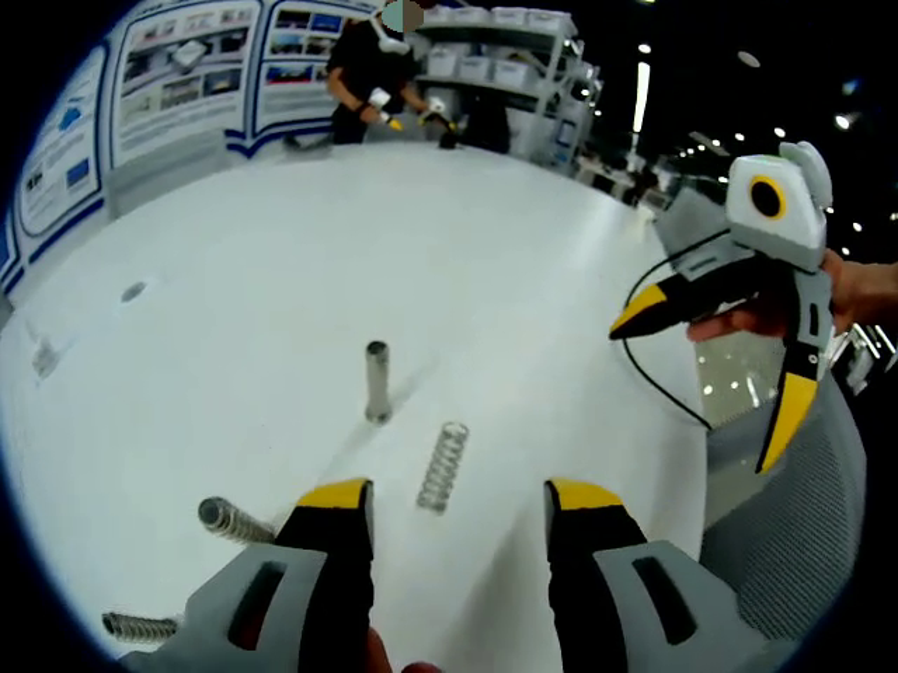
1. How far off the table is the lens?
161 mm.
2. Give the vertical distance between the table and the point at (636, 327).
75 mm.
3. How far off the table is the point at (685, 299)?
108 mm.
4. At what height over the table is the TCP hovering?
41 mm.
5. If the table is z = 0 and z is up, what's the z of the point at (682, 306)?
103 mm.
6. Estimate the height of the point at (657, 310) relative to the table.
92 mm.
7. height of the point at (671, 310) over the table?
97 mm.
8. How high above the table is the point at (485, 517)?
0 mm.
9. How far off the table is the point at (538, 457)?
0 mm.
